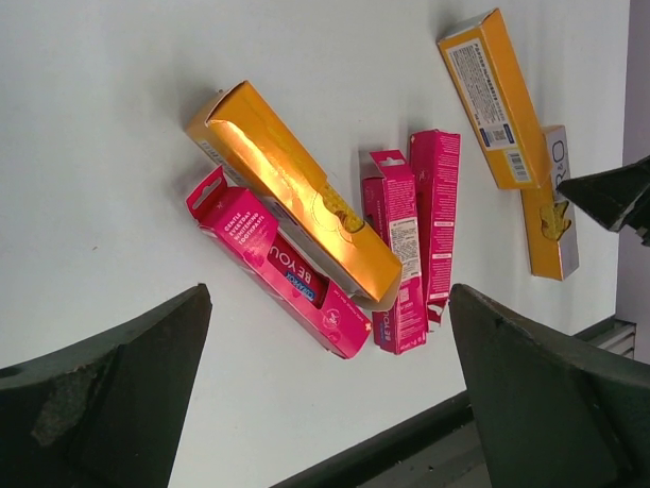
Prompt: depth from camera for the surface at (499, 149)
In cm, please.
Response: about 44.6 centimeters

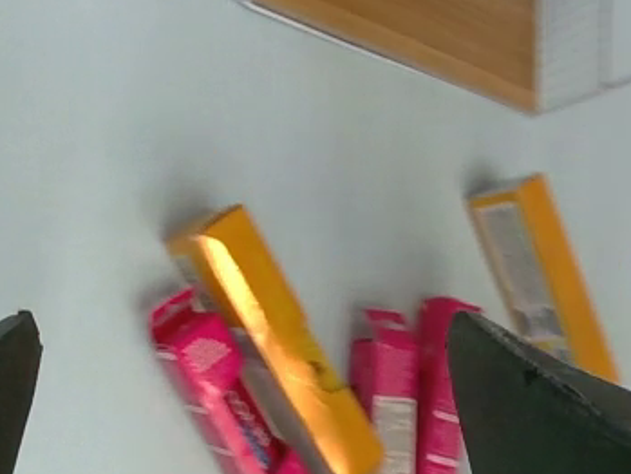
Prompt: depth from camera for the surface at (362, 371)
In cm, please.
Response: about 49.2 centimeters

